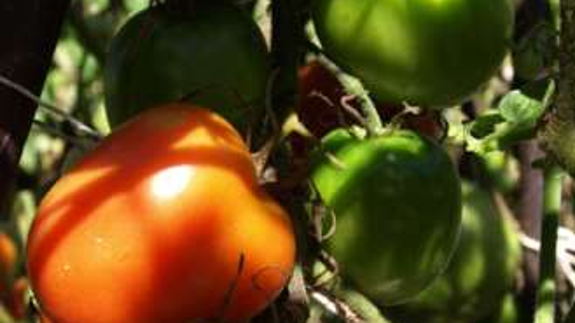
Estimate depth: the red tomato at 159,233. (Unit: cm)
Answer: approximately 52.4 cm
